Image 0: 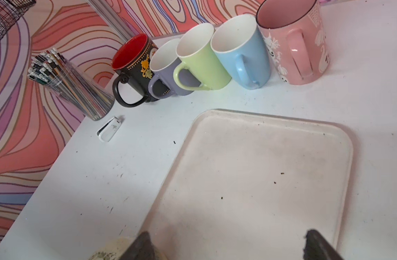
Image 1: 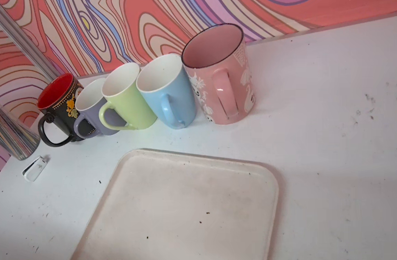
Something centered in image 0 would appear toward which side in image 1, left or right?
left

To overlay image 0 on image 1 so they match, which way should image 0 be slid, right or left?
left

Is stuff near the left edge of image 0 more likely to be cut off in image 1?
yes

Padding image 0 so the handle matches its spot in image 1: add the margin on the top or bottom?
top

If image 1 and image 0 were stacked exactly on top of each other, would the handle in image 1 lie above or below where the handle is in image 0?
below

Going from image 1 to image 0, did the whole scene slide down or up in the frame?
up

